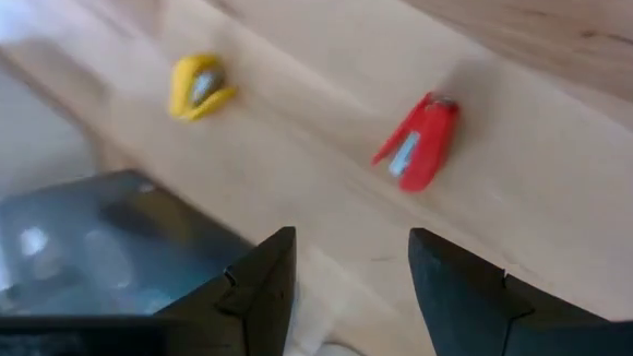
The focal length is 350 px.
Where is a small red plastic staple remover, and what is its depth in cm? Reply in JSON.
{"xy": [422, 132], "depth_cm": 13.9}
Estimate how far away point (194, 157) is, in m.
0.238
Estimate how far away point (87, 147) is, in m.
0.284
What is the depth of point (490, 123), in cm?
14.0
